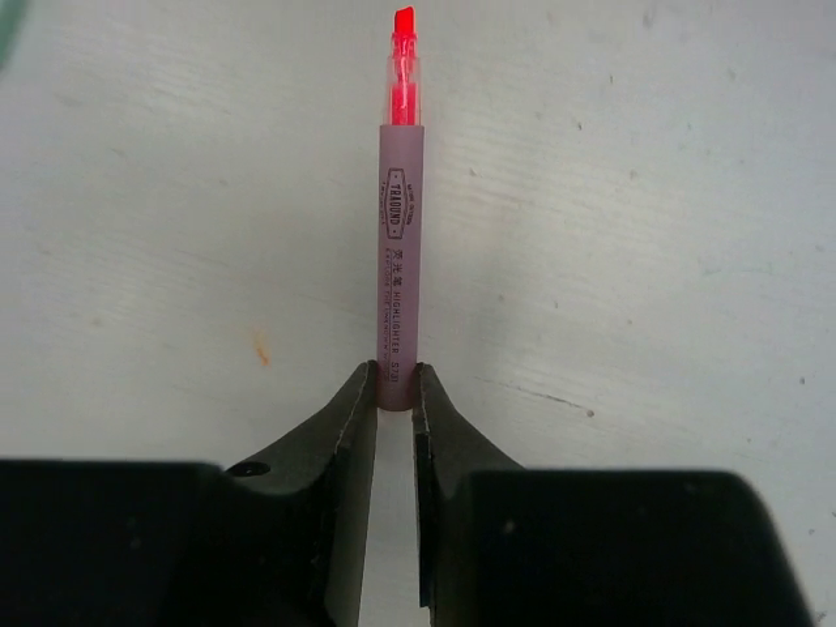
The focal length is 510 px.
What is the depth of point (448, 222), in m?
0.17
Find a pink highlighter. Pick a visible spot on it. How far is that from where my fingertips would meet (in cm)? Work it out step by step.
Where the fingertips would meet: pixel (396, 378), depth ~ 14.9 cm
Pink highlighter: pixel (401, 131), depth ~ 12.4 cm
Forward = object depth - fingertip depth = 12.4 - 14.9 = -2.5 cm
Right of the fingertips ~ 0.2 cm
Down from the fingertips ~ -6.3 cm
Straight-line distance = sqrt(forward**2 + right**2 + down**2) = sqrt((-2.5)**2 + 0.2**2 + (-6.3)**2) = 6.8 cm
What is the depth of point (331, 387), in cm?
18.7
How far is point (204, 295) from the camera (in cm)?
18.5
